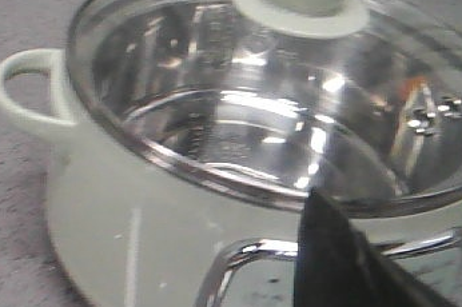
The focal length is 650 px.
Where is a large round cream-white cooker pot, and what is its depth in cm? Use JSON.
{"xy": [148, 264], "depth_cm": 30.1}
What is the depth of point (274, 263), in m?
0.27
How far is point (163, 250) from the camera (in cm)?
29.2
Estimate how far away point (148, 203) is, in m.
0.29
